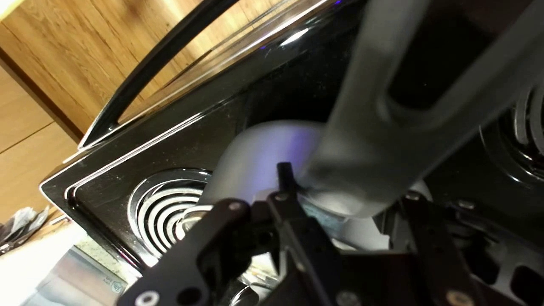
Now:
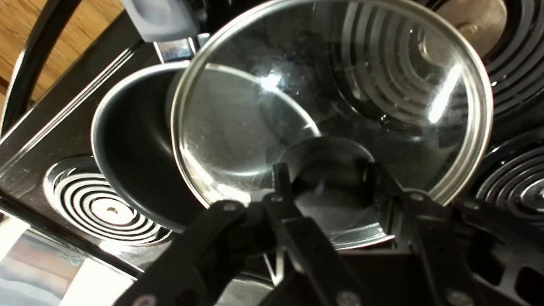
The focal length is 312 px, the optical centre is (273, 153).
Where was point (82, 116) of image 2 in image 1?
[206, 127]
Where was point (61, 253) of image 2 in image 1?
[104, 277]
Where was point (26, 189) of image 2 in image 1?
[108, 199]
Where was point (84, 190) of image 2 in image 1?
[175, 207]
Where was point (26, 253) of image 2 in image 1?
[72, 271]
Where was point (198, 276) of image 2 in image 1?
on the gripper
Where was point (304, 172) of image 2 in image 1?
moved
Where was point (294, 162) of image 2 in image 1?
moved
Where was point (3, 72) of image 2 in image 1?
[43, 84]
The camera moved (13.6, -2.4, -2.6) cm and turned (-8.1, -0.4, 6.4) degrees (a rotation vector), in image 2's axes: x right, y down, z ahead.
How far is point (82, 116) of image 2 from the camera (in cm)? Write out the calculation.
Match in image 1: (206, 127)
Lens distortion: small
Without the rotation = (206, 127) rotated by (8.1, 0.4, -6.4) degrees = (202, 90)
Shift in x = 202 − 82 = 120 px
Pixels from centre = 202 − 273 = -71 px
Depth = (focal length × move right − pixels from centre × move ahead) ÷ shift = (312 × 13.6 − (-71) × (-2.6)) ÷ 120 = (4243.2 − 184.6) ÷ 120 = 4058.6 ÷ 120 = 33.8 cm
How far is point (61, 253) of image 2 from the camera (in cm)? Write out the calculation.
Match in image 1: (104, 277)
Lens distortion: small
Without the rotation = (104, 277) rotated by (8.1, 0.4, -6.4) degrees = (126, 245)
Shift in x = 126 − 61 = 65 px
Pixels from centre = 126 − 273 = -147 px
Depth = (focal length × move right − pixels from centre × move ahead) ÷ shift = (312 × 13.6 − (-147) × (-2.6)) ÷ 65 = (4243.2 − 382.2) ÷ 65 = 3861 ÷ 65 = 59.4 cm
